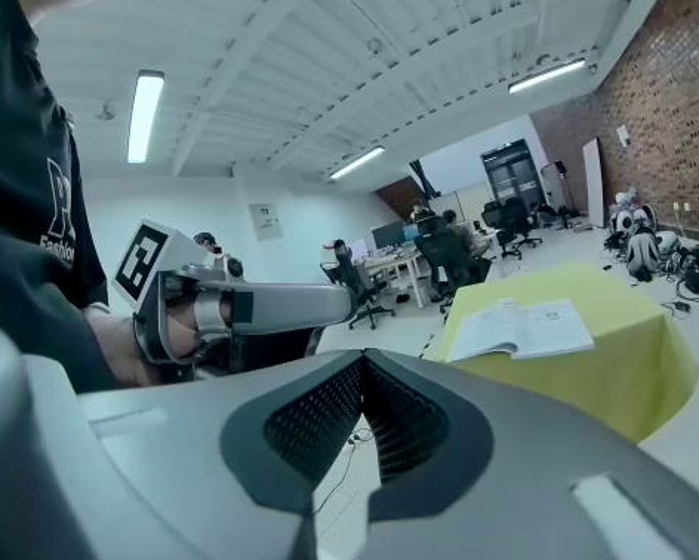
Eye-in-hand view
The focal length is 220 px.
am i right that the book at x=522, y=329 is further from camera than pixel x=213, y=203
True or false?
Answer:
false
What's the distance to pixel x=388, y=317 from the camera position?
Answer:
3.13 m
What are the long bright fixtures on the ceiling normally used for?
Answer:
They are normally used to light up the room.
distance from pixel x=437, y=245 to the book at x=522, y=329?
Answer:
1.72 m
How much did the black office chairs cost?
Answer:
The photo can't show what the chairs cost, so I can't tell.
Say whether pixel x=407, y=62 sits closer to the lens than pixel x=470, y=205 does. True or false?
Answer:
true
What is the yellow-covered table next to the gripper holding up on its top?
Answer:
An open book is lying on top of the yellow-covered table.
